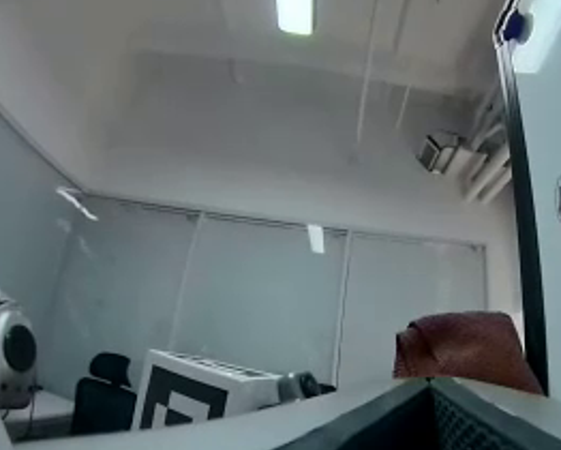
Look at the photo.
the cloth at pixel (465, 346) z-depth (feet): 0.5
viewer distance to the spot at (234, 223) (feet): 9.2
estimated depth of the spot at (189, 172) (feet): 10.0
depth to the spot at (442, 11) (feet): 6.4
